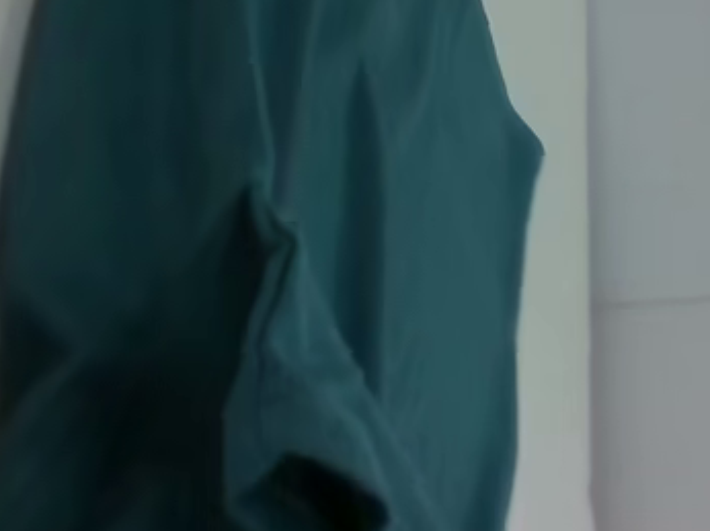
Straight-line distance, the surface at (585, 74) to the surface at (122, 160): 0.999 m.
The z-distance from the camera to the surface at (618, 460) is 1.035 m.
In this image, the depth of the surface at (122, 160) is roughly 0.271 m.
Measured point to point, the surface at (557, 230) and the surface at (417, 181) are 0.426 m apart.
